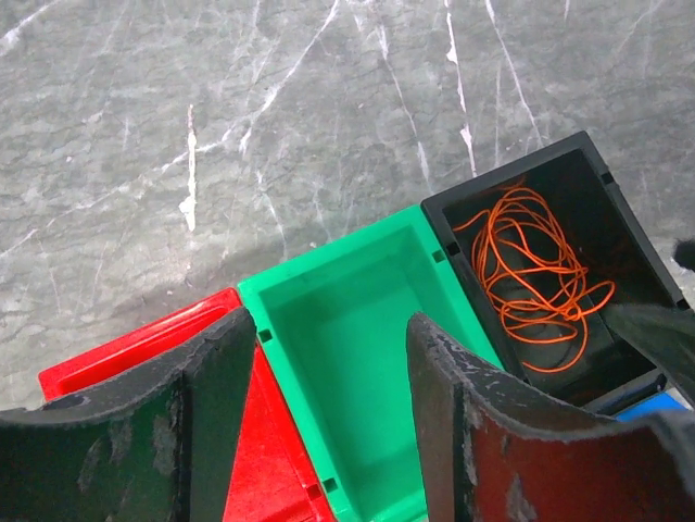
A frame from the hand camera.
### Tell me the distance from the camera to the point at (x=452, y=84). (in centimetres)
~39.0 centimeters

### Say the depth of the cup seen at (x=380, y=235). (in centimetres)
I don't see the cup anywhere in the frame.

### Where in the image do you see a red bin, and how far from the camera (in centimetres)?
(x=139, y=343), 26.4 centimeters

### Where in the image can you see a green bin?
(x=335, y=250)

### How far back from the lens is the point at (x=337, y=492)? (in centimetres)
~25.1 centimeters

